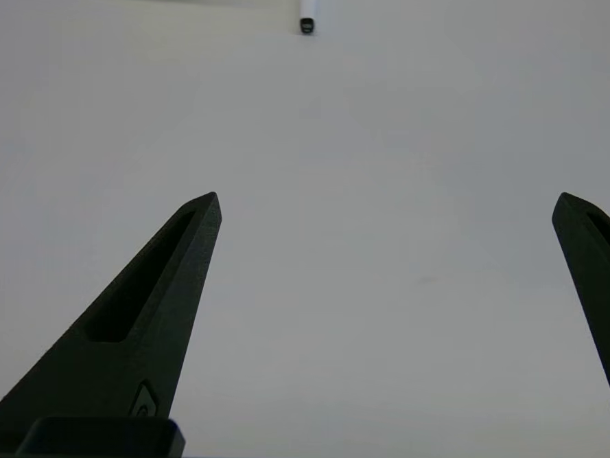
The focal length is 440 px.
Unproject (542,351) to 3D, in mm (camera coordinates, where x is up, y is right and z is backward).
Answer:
(-76, 147, -262)

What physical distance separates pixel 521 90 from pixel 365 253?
0.215 meters

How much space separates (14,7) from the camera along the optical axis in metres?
0.436

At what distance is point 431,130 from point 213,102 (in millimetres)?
180

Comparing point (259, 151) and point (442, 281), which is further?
point (259, 151)

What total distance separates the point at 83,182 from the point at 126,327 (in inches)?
10.81

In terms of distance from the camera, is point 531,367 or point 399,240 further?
point 399,240

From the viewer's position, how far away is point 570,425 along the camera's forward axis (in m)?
0.240

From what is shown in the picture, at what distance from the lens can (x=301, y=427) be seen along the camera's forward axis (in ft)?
0.807

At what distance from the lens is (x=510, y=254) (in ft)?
0.967

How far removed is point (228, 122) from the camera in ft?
1.177

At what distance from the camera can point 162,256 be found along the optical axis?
0.343 ft

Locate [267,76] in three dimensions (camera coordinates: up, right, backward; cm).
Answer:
(13.1, -3.2, -38.5)

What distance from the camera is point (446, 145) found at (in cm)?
34.1

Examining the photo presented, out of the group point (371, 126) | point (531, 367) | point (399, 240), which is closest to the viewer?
point (531, 367)

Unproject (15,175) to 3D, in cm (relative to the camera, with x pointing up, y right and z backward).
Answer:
(3.9, -20.8, -33.7)

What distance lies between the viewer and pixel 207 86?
38.0cm

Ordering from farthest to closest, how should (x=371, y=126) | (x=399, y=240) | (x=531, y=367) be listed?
1. (x=371, y=126)
2. (x=399, y=240)
3. (x=531, y=367)

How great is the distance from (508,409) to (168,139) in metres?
0.302

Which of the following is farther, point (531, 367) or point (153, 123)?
point (153, 123)

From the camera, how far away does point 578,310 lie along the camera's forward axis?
10.75 inches

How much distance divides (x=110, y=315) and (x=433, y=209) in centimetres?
26.1

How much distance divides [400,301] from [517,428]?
98mm
